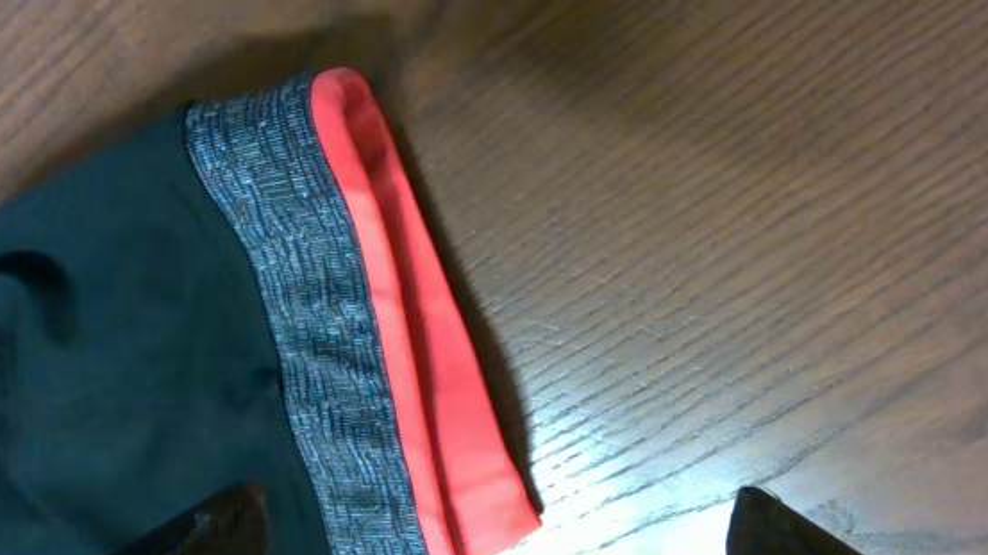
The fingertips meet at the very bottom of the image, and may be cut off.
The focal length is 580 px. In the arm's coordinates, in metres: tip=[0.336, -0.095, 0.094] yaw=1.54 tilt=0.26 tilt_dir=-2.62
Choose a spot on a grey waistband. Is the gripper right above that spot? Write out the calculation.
Grey waistband: at (251, 136)
Going straight down, the gripper lands at: (543, 359)
Error right in the image ≈ -0.077 m
Error up in the image ≈ 0.070 m
Image right, in the arm's axes = (cos(yaw), sin(yaw)) = (cos(1.54), sin(1.54)) = (0.031, 1.000)
Image up, in the arm's axes = (-sin(yaw), cos(yaw)) = (-1.000, 0.031)
Move = error right * image right + error up * image up = -0.077 * (0.031, 1.000) + 0.070 * (-1.000, 0.031) = (-0.072, -0.075) m
New position = tip + move = (0.336, -0.095) + (-0.072, -0.075) = (0.264, -0.170) m
Length of the move = sqrt((-0.072)^2 + (-0.075)^2) = 0.104 m
Lined up (within 0.02 m)? 0.104 >= 0.02, so no
